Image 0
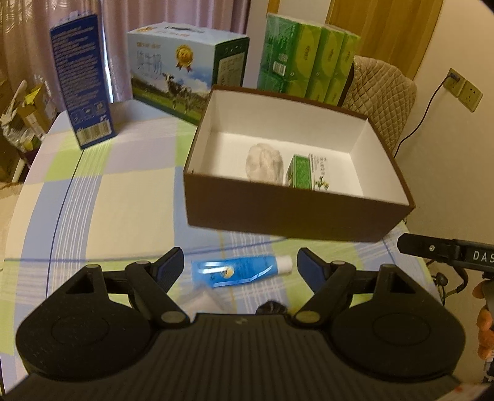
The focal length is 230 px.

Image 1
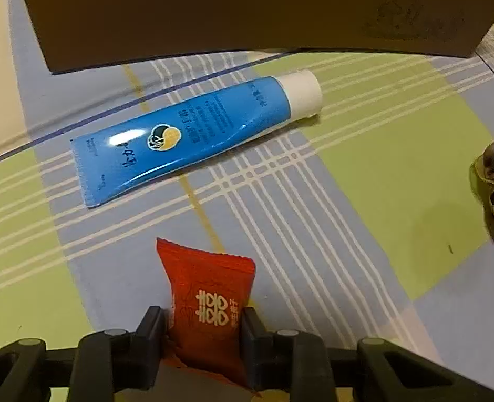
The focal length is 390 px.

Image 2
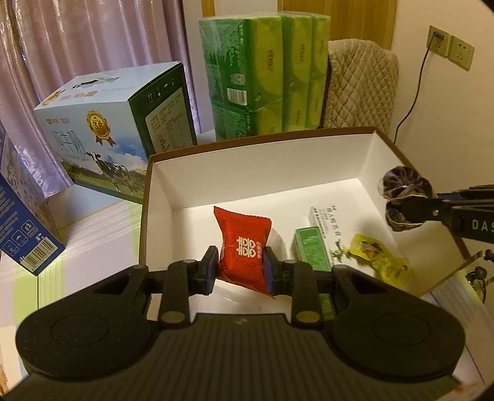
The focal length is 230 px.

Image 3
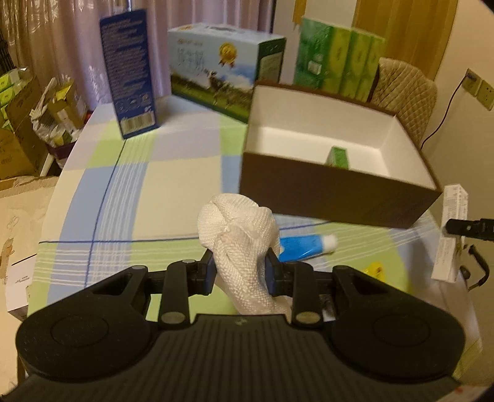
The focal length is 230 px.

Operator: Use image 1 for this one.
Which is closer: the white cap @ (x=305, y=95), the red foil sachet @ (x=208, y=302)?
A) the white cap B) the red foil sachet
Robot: B) the red foil sachet
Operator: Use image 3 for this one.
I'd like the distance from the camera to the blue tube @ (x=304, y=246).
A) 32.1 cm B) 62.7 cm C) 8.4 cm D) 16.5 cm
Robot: A) 32.1 cm
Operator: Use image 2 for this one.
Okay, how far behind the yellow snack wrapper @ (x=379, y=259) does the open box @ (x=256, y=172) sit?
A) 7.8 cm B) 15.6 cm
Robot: A) 7.8 cm
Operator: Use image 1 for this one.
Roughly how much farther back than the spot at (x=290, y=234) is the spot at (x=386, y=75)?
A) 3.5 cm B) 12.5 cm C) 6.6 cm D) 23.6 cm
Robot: C) 6.6 cm
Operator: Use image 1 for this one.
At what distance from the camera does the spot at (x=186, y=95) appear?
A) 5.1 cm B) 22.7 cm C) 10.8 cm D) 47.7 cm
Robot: B) 22.7 cm
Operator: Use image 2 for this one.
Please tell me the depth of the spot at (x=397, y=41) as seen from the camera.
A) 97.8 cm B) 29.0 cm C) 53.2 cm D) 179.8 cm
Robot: C) 53.2 cm
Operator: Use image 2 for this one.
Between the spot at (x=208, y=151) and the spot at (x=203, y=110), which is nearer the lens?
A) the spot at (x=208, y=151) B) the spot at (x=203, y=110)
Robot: A) the spot at (x=208, y=151)
